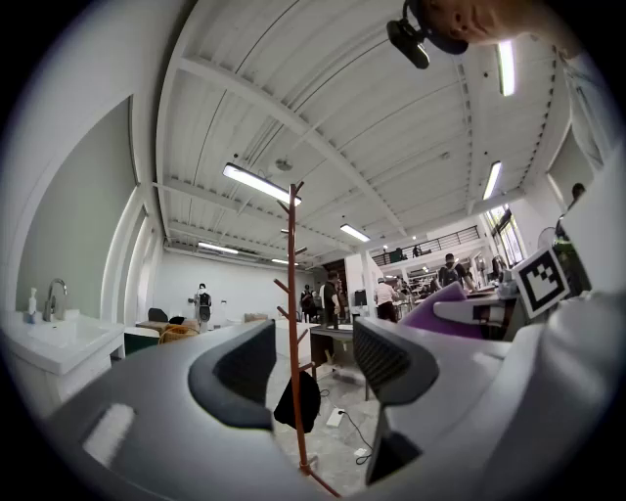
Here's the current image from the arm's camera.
depth of the pole @ 292,323
Measure in m. No need to be exact. Use a full sentence.
From the viewpoint of this photo, the pole @ 292,323 is 0.5 m away.

depth from camera for the point at 337,328
Measure in m. No need to be exact. Use a full sentence.
From the look of it, the point at 337,328 is 1.5 m from the camera.

Can you tell how far the point at 235,184 is from the camera in m? No need to be exact. Use a full sentence.
In camera coordinates, the point at 235,184 has a depth of 2.1 m.

